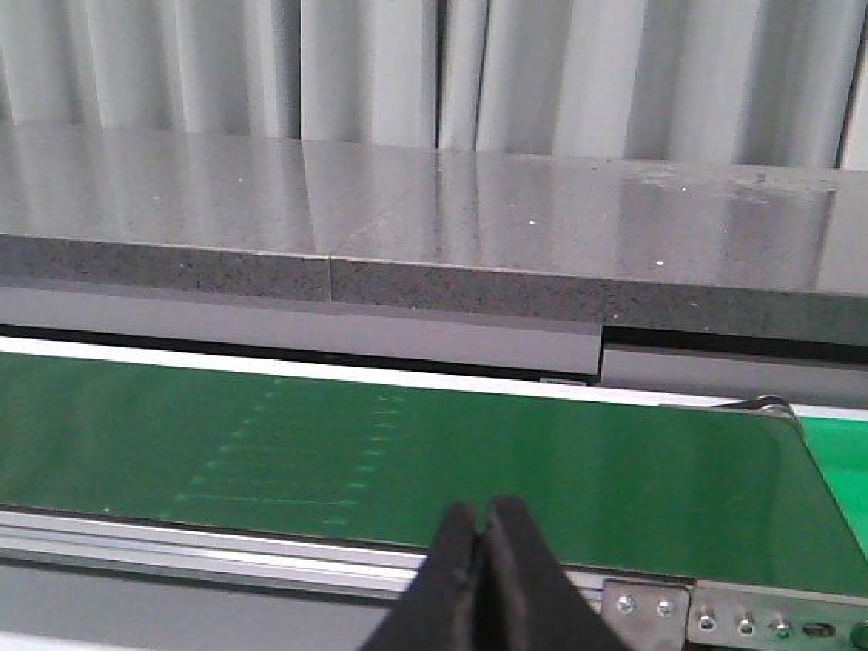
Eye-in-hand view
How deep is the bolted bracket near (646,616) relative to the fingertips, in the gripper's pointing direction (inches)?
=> 6.0 in.
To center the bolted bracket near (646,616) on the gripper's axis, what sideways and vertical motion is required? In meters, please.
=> Right 0.064 m, down 0.136 m.
